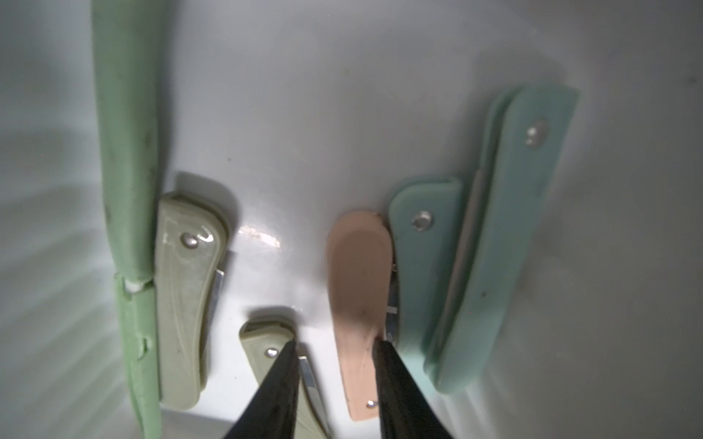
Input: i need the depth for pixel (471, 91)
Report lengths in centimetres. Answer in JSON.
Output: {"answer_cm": 6.9}
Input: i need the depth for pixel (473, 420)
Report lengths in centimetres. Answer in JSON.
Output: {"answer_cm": 9.1}
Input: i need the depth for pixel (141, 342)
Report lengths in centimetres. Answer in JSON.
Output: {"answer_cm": 9.5}
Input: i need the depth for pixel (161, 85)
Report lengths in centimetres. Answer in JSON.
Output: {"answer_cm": 6.9}
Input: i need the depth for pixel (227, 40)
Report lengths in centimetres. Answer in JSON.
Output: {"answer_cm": 6.4}
